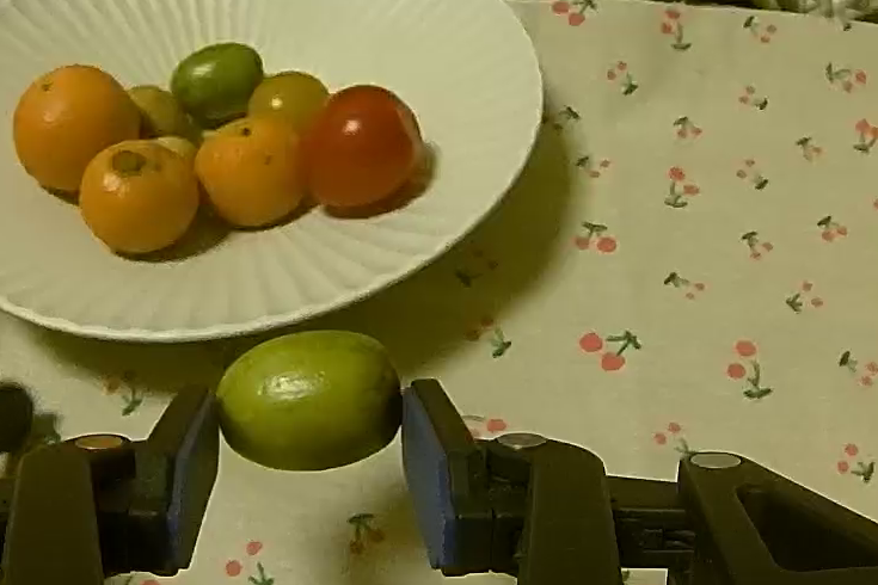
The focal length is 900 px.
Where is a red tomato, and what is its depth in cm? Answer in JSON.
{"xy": [361, 147], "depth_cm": 25.0}
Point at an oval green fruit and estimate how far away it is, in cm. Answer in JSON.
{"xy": [308, 400], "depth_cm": 13.3}
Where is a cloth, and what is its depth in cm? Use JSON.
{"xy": [805, 245], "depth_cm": 26.0}
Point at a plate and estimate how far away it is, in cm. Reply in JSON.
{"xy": [348, 7], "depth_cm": 33.3}
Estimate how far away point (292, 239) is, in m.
0.264
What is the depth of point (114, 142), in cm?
26.9
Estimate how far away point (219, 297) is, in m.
0.230
